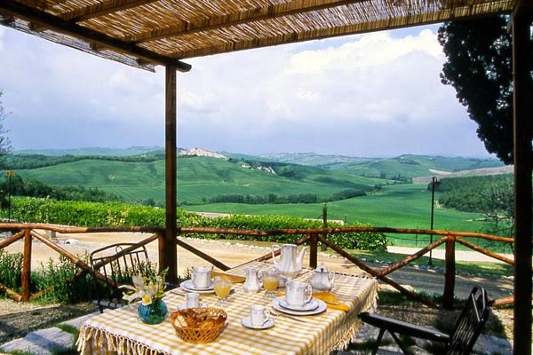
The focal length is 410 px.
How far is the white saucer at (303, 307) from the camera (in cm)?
193.9
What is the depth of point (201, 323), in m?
1.56
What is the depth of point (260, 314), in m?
1.72
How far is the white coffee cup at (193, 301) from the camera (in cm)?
186.1
